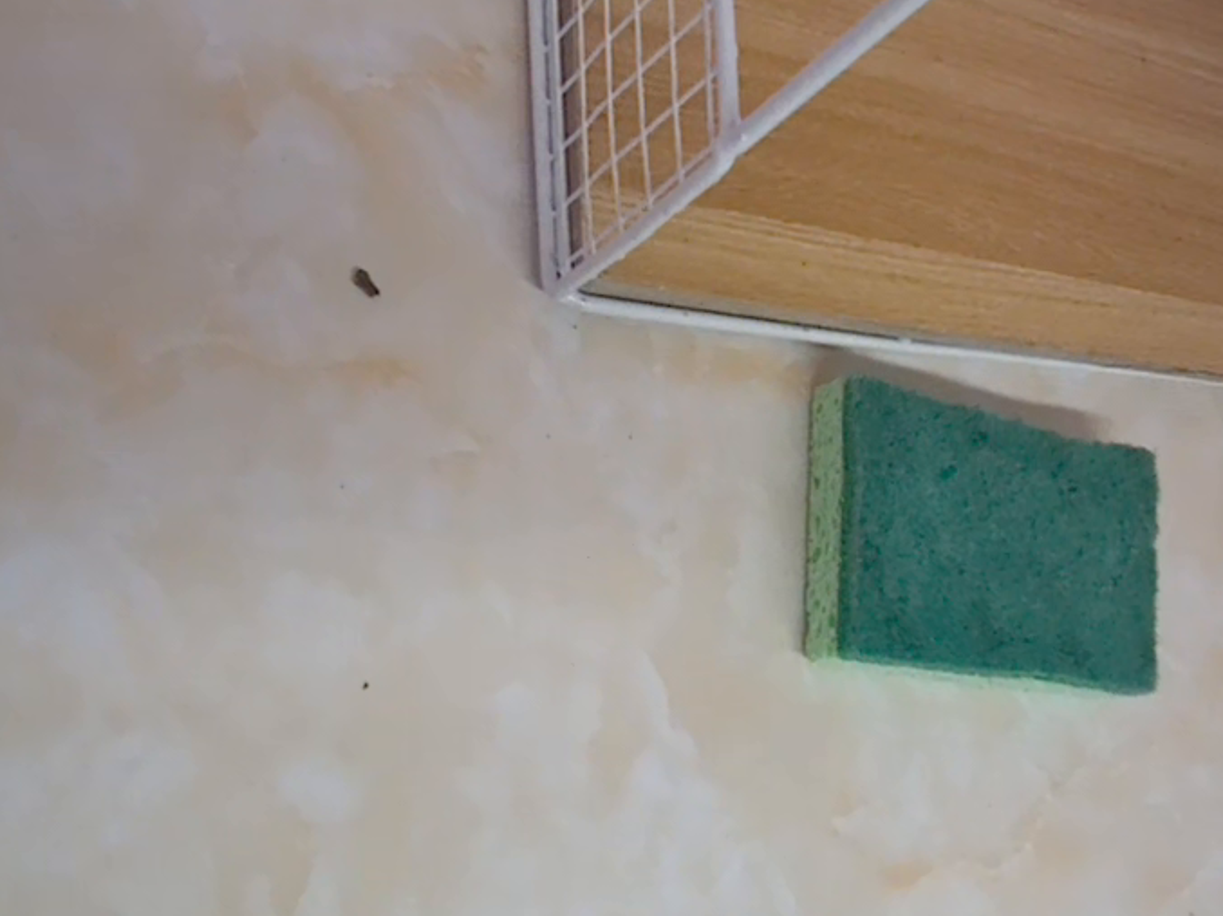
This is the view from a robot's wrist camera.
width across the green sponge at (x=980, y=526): 6.8 cm
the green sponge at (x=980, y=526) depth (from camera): 32.7 cm
